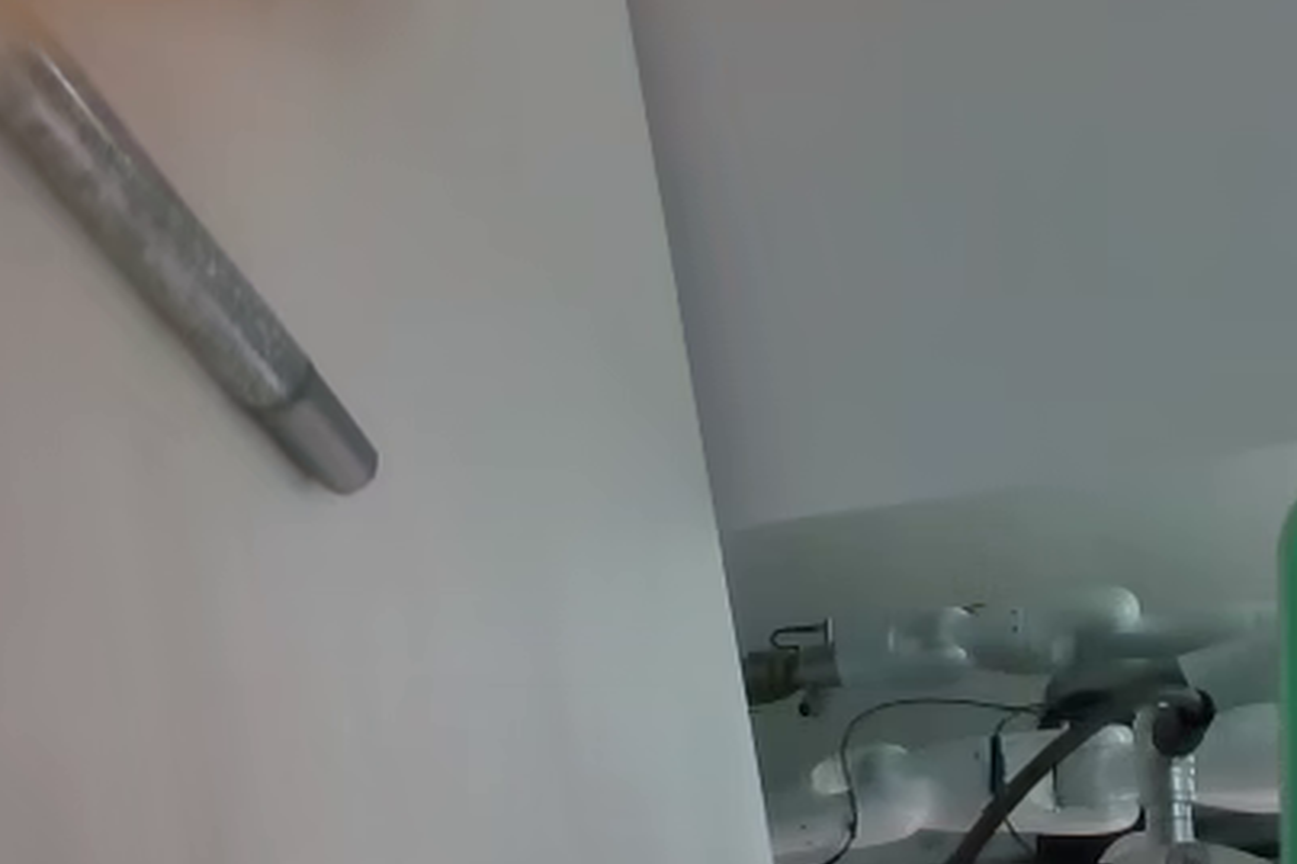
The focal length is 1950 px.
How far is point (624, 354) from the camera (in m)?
0.624
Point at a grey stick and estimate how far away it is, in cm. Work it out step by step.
Pixel: (168, 268)
Opposite edges: (139, 297), (210, 236)
Size in pixels = sqrt((210 - 139)**2 + (297 - 236)**2) = 94 px
Physical size ~ 1.5 cm
Depth = focal length * physical size / size in pixels = 1950 * 1.5 / 94 = 31.1 cm
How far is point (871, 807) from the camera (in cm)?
178.7
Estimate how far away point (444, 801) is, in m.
0.426
